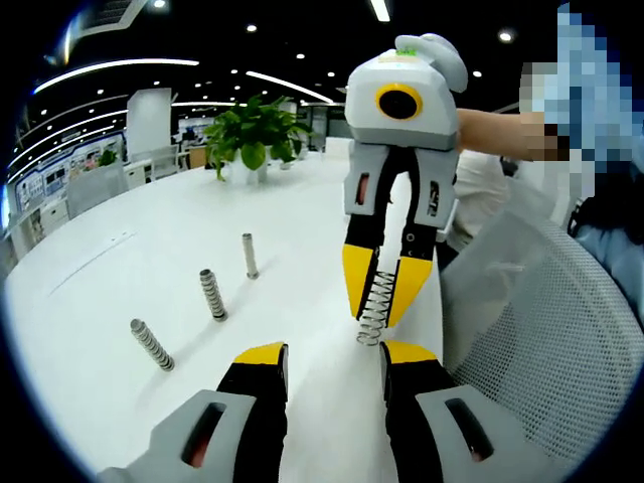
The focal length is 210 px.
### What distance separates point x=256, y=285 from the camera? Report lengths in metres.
0.25

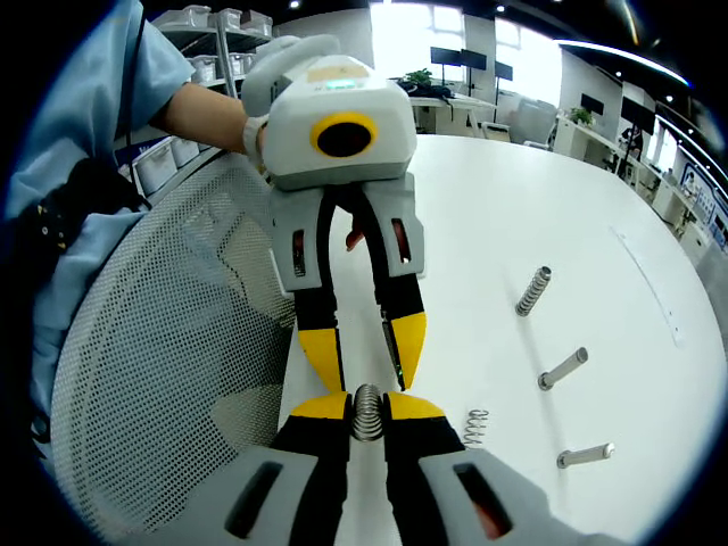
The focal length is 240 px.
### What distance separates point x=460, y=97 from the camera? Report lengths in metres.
1.71

